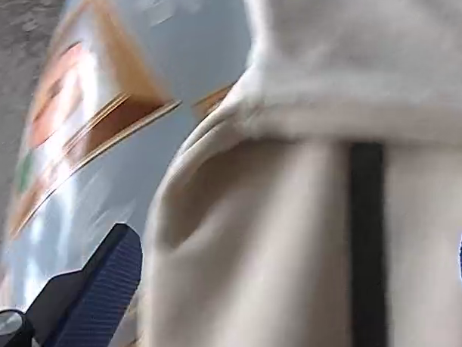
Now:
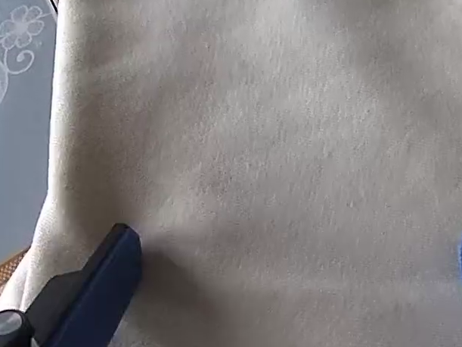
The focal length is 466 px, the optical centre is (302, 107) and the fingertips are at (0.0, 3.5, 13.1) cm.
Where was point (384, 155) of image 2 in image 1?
[429, 34]
